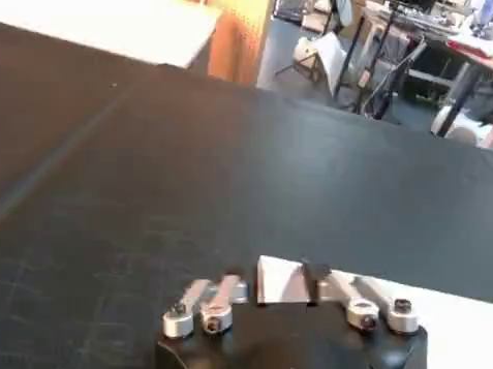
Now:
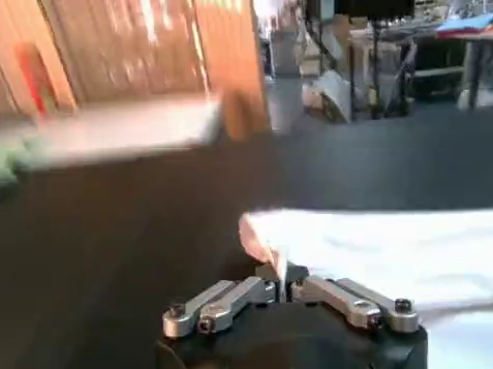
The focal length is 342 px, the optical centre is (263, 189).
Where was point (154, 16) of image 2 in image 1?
out of view
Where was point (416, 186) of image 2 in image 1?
[396, 215]
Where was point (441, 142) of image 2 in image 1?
[432, 169]
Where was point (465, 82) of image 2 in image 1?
[449, 97]
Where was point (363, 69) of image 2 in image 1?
[364, 46]
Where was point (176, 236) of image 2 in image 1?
[109, 182]
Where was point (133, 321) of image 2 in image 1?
[12, 295]
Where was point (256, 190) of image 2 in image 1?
[224, 155]
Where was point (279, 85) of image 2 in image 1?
[277, 26]
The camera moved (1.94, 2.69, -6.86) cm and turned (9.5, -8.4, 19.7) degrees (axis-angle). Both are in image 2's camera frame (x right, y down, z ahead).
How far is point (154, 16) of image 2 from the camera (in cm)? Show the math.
Match in image 1: out of view, so can't triangulate
Depth ≈ 120.3 cm
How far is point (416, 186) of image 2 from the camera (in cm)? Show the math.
Match in image 1: (396, 215)
Lens distortion: small
With the camera's turn undone = (396, 215) rotated by (-9.5, 8.4, -19.7) degrees = (471, 216)
Parallax in x = 471 - 416 = 55 px
Pixels from centre = 471 - 263 = 208 px
Depth = (focal length * move right - pixels from centre * move ahead) / parallax = (342 * 1.94 - 208 * (-6.86)) / 55 = (663.48 - (-1426.88)) / 55 = 2090.36 / 55 = 38.0 cm
